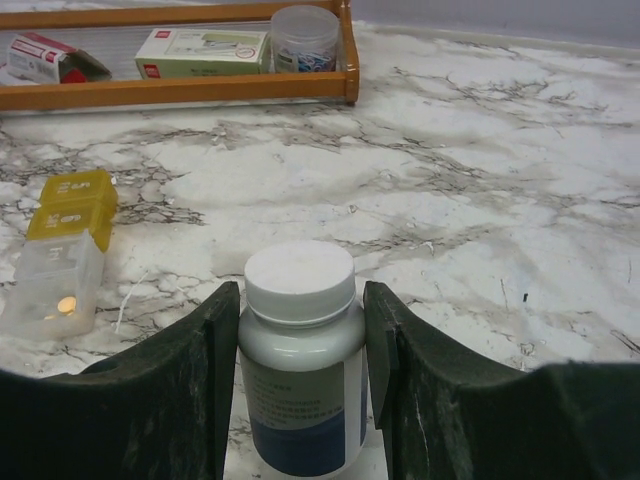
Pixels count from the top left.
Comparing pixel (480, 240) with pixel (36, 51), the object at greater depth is pixel (36, 51).
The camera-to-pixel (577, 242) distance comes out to 25.2 cm.
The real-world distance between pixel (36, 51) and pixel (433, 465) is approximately 42.0 cm.
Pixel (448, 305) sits 22.5 cm from the camera.
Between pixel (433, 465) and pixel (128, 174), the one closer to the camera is pixel (433, 465).
